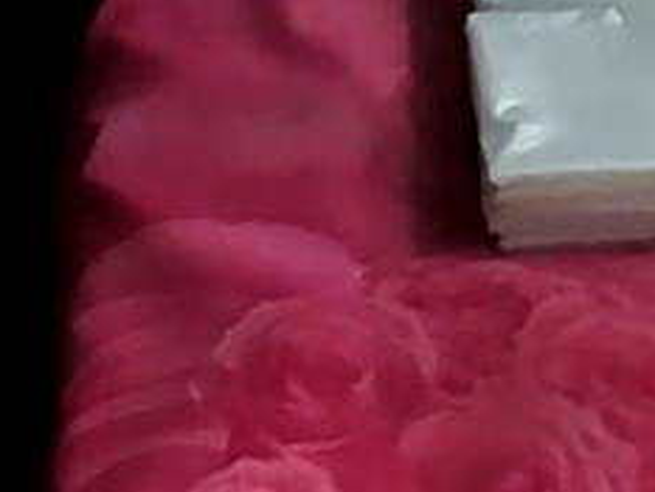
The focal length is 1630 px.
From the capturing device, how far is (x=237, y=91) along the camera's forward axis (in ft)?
1.576

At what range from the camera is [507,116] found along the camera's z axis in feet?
1.429

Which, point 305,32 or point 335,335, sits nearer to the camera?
point 335,335

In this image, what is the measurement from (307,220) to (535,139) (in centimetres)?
6.5

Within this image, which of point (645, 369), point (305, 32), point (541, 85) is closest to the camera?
point (645, 369)

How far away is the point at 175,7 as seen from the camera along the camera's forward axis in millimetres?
515

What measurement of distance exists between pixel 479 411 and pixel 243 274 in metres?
0.075

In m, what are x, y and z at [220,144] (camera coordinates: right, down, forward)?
(-0.031, -0.029, 0.464)

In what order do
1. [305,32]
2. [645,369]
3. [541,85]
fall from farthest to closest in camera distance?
1. [305,32]
2. [541,85]
3. [645,369]

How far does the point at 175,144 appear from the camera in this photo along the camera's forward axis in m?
0.468

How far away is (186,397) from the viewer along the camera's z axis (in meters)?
0.406

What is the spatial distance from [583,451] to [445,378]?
0.037 meters

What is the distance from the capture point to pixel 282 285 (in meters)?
0.423

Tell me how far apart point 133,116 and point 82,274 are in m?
0.058

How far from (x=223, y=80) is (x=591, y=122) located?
113 millimetres

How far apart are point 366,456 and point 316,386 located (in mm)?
21

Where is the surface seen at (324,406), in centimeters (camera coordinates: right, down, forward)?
(-0.1, 3.9, 40.0)

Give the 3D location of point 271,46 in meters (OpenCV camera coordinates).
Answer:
(-0.017, -0.061, 0.492)

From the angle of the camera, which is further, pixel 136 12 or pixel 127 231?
pixel 136 12

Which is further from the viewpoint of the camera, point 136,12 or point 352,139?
point 136,12

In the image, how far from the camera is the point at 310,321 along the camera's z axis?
16.29 inches

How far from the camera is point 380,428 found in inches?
15.68

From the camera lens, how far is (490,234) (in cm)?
43.2
